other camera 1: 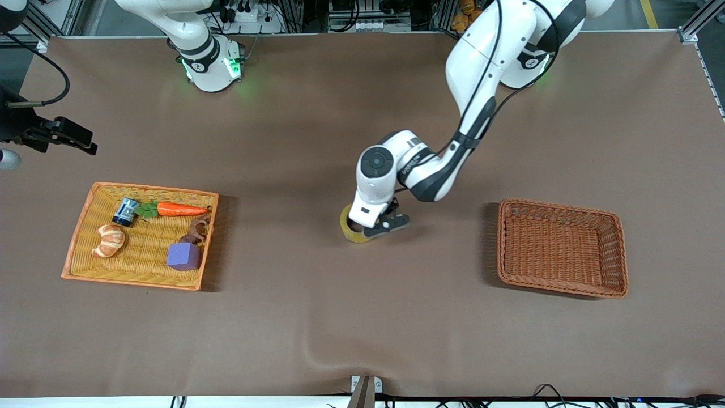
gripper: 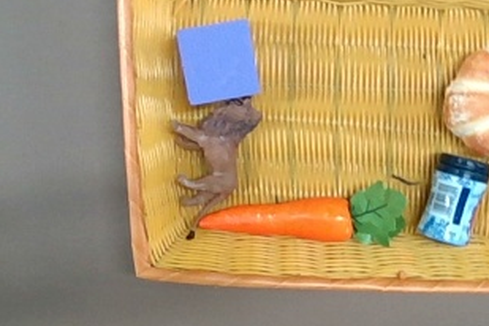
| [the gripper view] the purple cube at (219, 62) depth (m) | 0.497 |
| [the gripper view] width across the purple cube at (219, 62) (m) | 0.062 |
